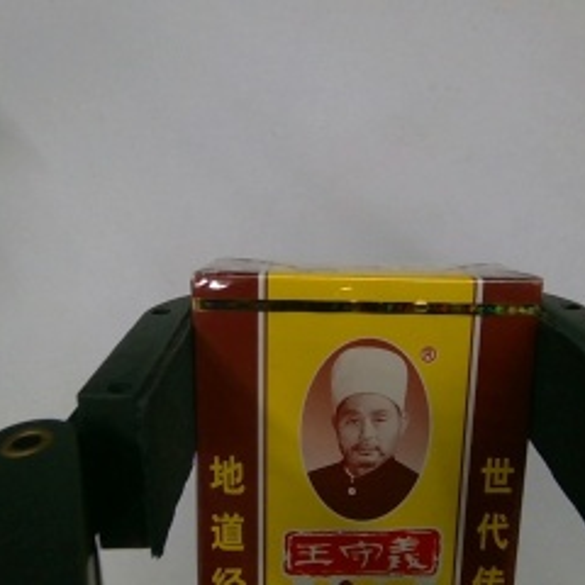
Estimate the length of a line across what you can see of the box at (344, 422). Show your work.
True size ≈ 5.6 cm
Edges: (198, 422), (527, 422)
Apparent size = 527 − 198 = 329 px
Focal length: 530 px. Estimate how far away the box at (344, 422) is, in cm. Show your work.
Depth = focal length × true size ÷ apparent size = 530 × 5.6 ÷ 329 = 9.0 cm
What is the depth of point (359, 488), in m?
0.091
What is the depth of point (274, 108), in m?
0.248
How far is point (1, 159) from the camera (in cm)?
23.6
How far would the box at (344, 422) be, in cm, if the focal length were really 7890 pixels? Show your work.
Depth = focal length × true size ÷ apparent size = 7890 × 5.6 ÷ 329 = 134.3 cm
